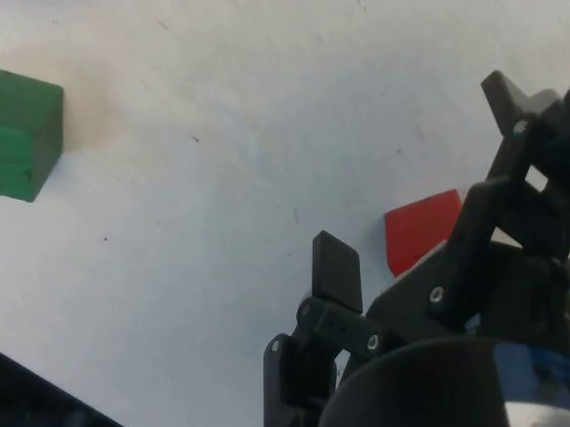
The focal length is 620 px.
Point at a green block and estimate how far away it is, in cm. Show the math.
Position in the image: (22, 107)
Edges: (23, 76), (23, 199)
Span in pixels = 199 − 76 = 123 px
Physical span ≈ 6.9 cm
Distance from the camera = focal length × physical span ÷ span in pixels = 620 × 6.9 ÷ 123 = 34.8 cm
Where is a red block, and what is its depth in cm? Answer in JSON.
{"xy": [418, 225], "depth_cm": 38.6}
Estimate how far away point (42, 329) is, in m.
0.510
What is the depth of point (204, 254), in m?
0.444
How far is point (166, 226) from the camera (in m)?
0.428
